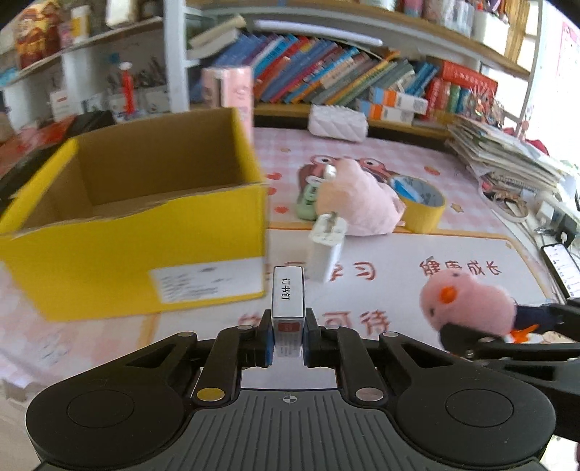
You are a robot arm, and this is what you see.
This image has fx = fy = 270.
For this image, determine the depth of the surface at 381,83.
56.8cm.
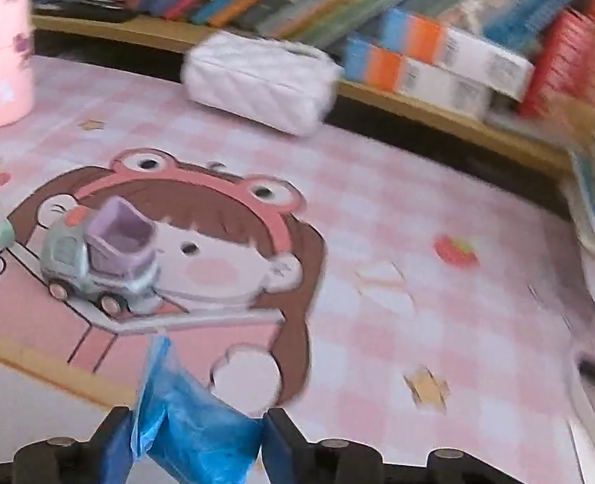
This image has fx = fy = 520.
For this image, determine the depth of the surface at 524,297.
34.6cm.
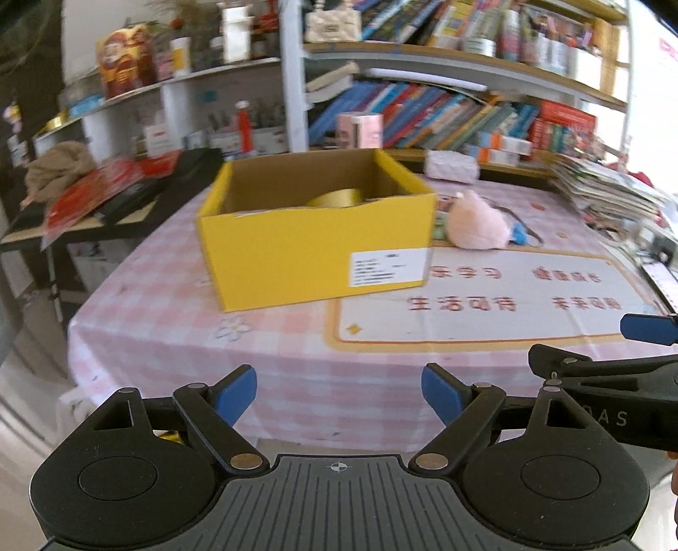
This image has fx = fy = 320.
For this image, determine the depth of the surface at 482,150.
69.8cm.
